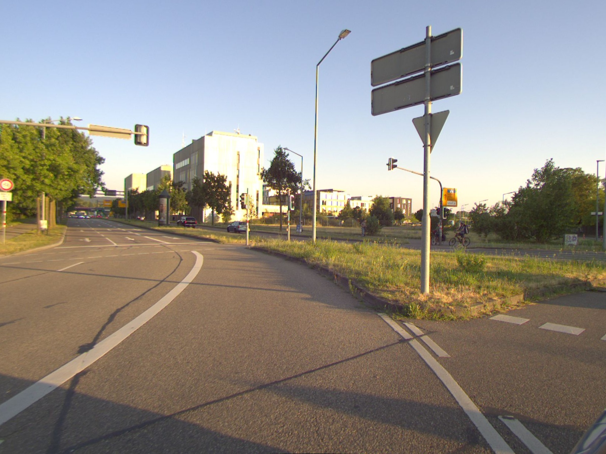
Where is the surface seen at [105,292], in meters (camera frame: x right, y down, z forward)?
(-4.30, 1.38, 8.35)

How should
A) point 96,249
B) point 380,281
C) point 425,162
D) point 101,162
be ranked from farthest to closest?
point 101,162 → point 96,249 → point 380,281 → point 425,162

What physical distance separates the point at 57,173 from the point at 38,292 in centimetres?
2459

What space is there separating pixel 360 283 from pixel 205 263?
720cm

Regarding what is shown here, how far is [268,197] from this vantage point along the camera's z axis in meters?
53.4

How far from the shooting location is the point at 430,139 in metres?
7.03

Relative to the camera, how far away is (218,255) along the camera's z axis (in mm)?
16687

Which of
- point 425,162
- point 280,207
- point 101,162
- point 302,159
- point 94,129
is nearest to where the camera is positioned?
point 425,162

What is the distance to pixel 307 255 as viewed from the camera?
14.1 m

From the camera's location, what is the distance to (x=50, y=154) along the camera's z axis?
2801 centimetres

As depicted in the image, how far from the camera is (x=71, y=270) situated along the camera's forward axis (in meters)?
12.0

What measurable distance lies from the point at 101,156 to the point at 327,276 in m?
56.2

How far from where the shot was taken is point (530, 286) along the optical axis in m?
7.89

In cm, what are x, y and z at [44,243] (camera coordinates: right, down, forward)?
(-1476, 91, 2195)

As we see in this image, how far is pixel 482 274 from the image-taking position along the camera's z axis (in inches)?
363

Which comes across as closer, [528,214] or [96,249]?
[96,249]

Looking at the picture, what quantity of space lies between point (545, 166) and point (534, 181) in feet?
5.20

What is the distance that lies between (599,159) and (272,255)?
37582 millimetres

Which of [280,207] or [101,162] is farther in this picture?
[101,162]

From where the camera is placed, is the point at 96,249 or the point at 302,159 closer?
the point at 96,249

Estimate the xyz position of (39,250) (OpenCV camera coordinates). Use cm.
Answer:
(-1360, 117, 1985)

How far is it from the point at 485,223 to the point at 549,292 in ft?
102

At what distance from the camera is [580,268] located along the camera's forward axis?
1074 cm
